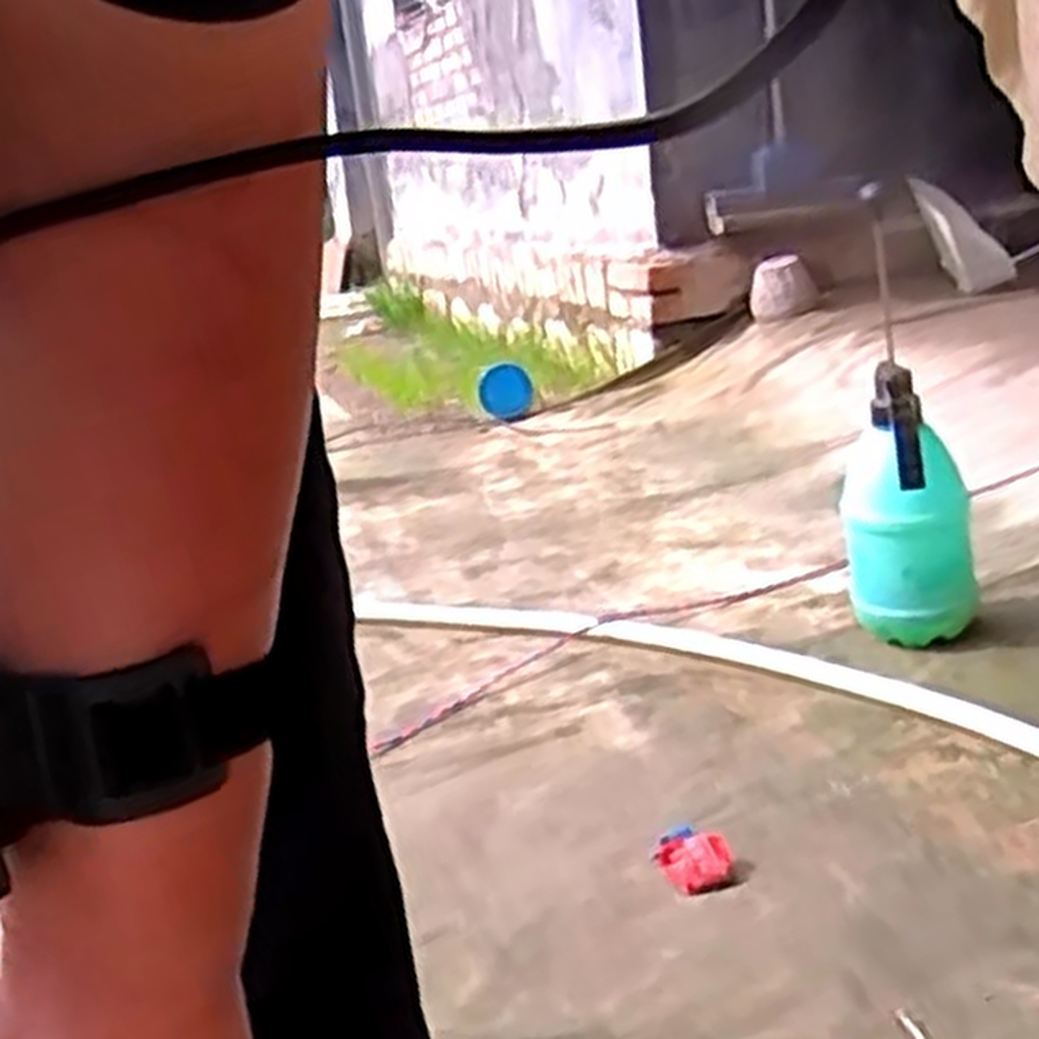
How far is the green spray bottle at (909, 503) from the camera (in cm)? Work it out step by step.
Opposite edges: (891, 359), (918, 648)
True span ≈ 29.8 cm
Apparent span = √((918 - 891)² + (648 - 359)²) = 290 px
Focal length ≈ 1240 px
Depth = focal length × true span / apparent span = 1240 × 29.8 / 290 = 127.4 cm
